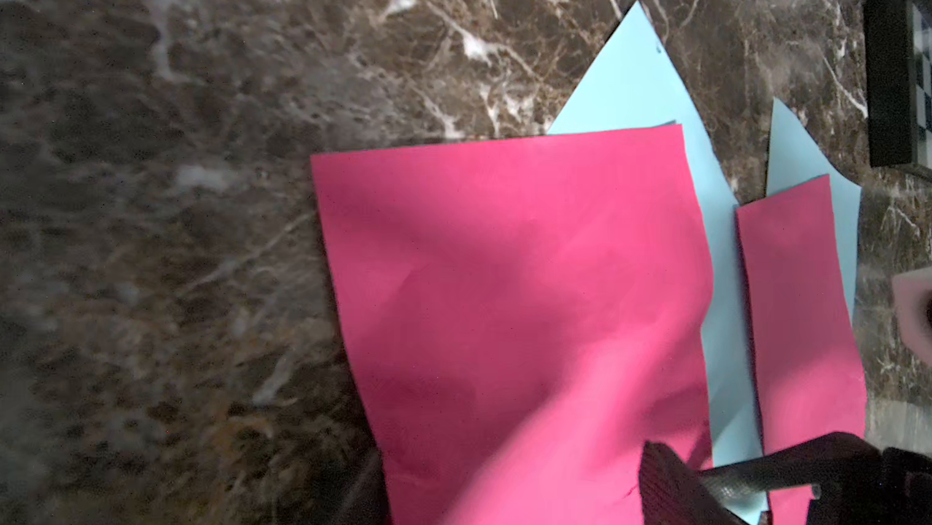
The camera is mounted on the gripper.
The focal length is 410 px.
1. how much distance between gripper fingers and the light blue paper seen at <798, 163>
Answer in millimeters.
260
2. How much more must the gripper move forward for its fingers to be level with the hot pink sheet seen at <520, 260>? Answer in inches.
1.8
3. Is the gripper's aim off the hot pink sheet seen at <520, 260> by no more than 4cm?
Yes.
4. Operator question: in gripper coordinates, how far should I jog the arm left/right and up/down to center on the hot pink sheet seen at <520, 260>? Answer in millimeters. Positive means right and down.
4, -24
